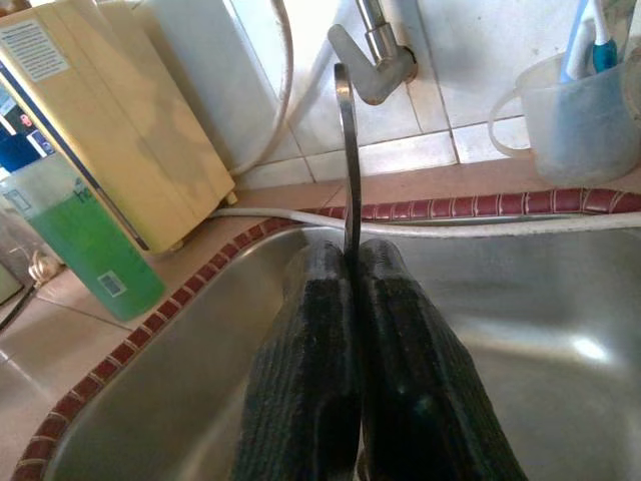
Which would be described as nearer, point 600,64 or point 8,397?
point 600,64

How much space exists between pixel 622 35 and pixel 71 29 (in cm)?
47.1

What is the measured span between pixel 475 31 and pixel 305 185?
26.8 centimetres

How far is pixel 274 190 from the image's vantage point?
21.69 inches

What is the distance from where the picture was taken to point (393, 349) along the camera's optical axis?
0.063 metres

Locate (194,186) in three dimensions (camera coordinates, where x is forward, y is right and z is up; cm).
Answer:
(50.9, -16.1, 6.3)

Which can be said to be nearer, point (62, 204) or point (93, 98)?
point (62, 204)

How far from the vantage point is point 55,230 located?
1.203ft

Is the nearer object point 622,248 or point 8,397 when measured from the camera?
point 622,248

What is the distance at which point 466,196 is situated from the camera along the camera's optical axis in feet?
1.134

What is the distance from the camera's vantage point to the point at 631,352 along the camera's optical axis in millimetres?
286

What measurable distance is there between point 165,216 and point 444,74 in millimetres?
338

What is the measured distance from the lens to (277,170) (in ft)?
1.793

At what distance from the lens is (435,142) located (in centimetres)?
40.1

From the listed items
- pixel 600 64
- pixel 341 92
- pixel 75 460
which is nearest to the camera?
pixel 341 92

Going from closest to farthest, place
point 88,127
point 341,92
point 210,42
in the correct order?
point 341,92
point 88,127
point 210,42

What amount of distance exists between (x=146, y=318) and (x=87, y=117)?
0.217 metres

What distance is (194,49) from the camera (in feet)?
1.621

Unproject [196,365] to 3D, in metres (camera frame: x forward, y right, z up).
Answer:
(0.421, -0.131, -0.135)

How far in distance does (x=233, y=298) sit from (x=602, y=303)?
0.347 m

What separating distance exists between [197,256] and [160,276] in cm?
4.8

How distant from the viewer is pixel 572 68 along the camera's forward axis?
247 mm

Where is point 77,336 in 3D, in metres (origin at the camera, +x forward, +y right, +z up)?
(0.439, -0.268, -0.110)
